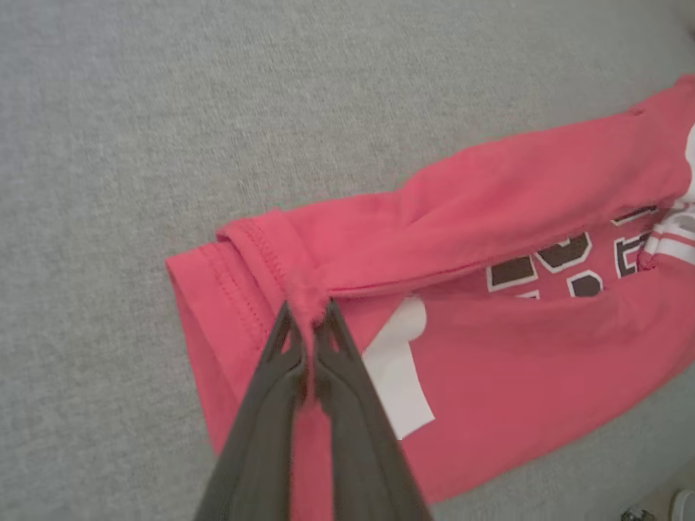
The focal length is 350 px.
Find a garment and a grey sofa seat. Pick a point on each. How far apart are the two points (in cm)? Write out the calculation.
Garment: at (503, 370), depth ≈ 16.3 cm
Grey sofa seat: at (72, 129), depth ≈ 13.7 cm
Gap in the image plane ≈ 21.1 cm
Depth gap = 16.3 - 13.7 = 2.6 cm
Distance = sqrt(gap in the image plane^2 + depth gap^2) = sqrt(21.1^2 + 2.6^2) = 21.3 cm
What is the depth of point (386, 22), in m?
0.197
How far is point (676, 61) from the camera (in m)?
0.299
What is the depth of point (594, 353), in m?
0.177
